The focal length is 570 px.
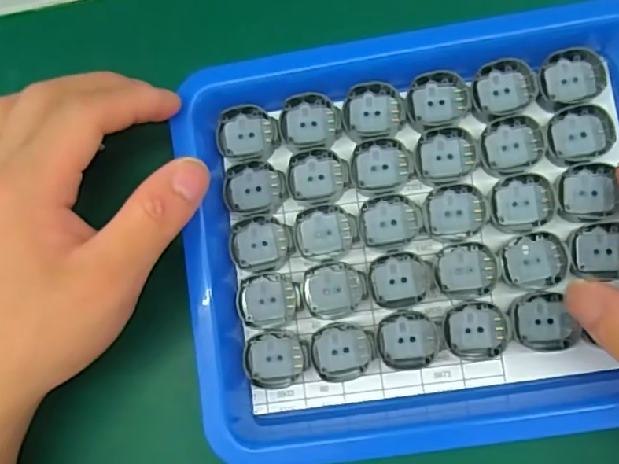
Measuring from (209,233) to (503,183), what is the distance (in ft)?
0.436

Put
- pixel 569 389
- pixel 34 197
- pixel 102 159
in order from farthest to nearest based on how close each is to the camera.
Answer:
pixel 102 159
pixel 569 389
pixel 34 197

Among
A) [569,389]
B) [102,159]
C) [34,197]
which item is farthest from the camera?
[102,159]

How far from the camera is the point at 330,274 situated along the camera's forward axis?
0.254 meters

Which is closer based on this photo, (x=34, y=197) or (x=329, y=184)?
(x=34, y=197)

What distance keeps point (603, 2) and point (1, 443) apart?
30.4cm

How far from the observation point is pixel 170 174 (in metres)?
0.214

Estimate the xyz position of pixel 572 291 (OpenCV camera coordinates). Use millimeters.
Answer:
(101, 23, 215)

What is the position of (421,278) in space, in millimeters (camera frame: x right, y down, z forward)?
(50, 20, 249)

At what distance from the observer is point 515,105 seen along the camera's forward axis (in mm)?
253

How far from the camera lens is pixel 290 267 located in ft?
0.864

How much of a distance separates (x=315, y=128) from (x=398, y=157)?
0.134ft

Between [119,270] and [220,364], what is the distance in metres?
0.067

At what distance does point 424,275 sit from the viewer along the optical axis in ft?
0.817

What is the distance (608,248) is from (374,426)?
0.422 ft

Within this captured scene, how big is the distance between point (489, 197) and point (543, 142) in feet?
0.112

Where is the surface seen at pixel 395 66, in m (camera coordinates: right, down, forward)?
(0.040, -0.077, 0.264)

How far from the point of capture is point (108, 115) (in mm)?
216

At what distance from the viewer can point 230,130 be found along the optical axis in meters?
0.266

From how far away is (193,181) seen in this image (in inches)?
8.61

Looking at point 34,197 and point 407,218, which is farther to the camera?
point 407,218

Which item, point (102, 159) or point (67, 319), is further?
point (102, 159)

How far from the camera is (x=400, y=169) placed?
10.03 inches
